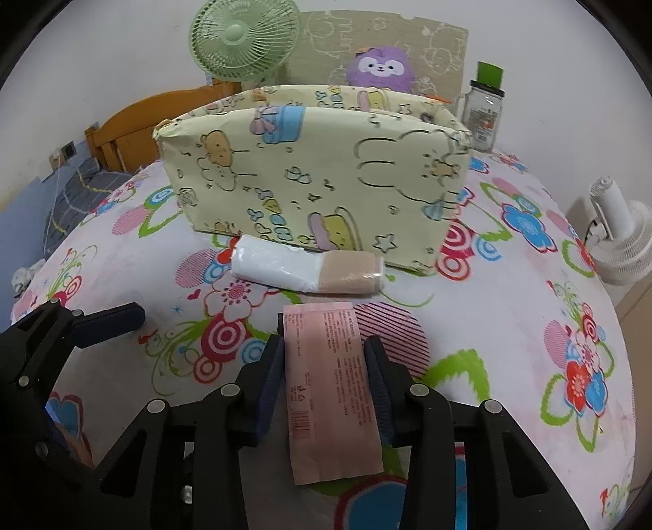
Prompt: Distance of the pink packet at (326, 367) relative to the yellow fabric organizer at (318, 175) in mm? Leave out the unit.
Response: 96

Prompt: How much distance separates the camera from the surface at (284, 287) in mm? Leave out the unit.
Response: 149

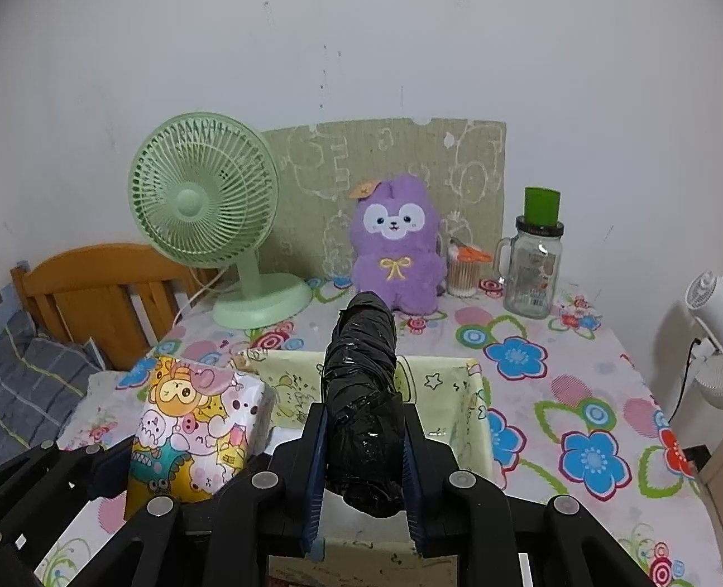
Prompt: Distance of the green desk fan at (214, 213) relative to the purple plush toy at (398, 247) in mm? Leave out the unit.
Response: 254

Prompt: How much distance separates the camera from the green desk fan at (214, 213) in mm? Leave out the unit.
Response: 389

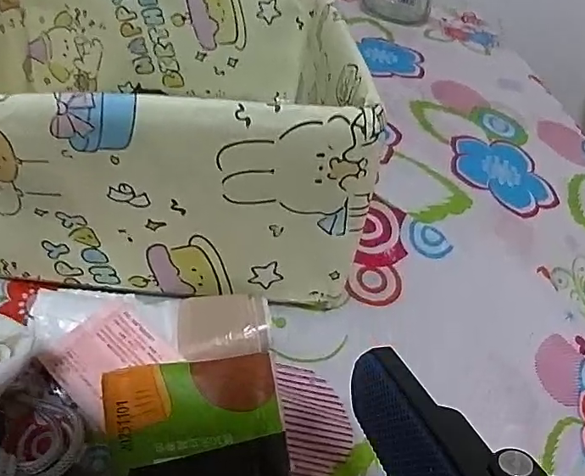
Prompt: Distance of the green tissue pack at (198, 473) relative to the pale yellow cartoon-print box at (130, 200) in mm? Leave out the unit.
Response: 97

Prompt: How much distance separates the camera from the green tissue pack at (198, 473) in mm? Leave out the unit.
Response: 136

